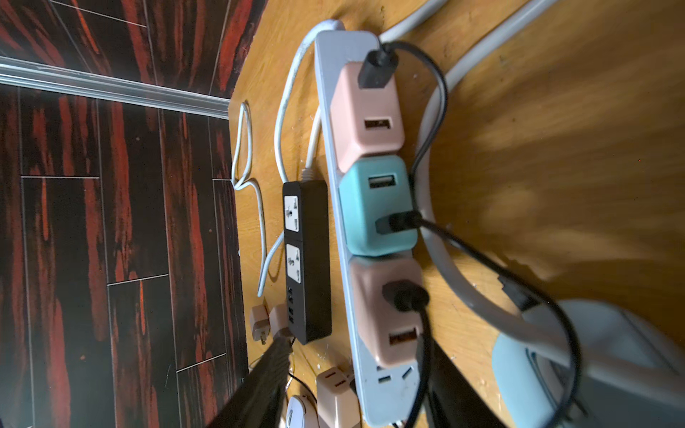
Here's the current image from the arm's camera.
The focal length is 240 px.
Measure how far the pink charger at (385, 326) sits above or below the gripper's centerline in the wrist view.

up by 0.8 centimeters

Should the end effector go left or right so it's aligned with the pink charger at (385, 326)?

right

